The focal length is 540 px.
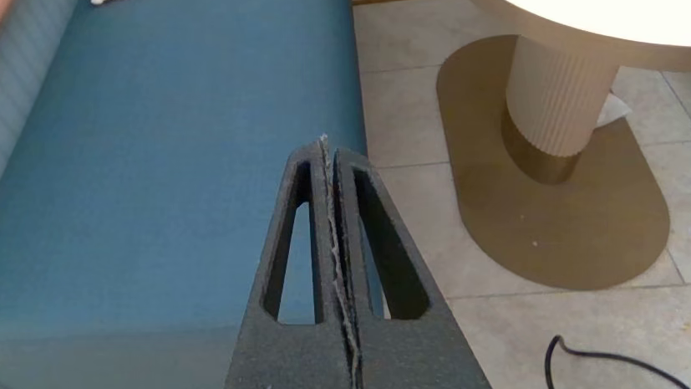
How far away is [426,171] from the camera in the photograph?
1.25m

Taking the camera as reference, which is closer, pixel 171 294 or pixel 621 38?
pixel 621 38

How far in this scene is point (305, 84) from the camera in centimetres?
77.4

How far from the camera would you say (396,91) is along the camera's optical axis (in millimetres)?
1401

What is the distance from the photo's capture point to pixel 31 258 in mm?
634

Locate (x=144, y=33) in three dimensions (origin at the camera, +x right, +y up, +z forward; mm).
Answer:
(-340, 272, 886)

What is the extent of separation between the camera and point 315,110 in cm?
74.4

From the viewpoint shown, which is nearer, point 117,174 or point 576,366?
point 117,174

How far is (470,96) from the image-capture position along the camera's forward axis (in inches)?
54.05

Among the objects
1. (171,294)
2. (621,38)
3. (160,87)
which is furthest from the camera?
(160,87)

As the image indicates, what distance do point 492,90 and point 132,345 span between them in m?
1.07

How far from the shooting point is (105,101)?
794 mm

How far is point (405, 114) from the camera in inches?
53.35

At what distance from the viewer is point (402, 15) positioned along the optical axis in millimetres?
1582

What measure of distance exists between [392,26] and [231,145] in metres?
0.97

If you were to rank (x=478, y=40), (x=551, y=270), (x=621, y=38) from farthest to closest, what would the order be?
(x=478, y=40) > (x=551, y=270) > (x=621, y=38)

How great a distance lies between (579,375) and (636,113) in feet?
2.15

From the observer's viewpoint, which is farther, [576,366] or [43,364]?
[576,366]

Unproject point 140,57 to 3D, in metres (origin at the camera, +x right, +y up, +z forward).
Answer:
(-0.333, 0.222, 0.850)

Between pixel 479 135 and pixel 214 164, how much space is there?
0.77m

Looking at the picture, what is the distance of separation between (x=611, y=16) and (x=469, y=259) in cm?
77.0

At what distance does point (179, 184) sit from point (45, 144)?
0.24 meters

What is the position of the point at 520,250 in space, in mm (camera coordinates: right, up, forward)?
(335, -109, 1118)
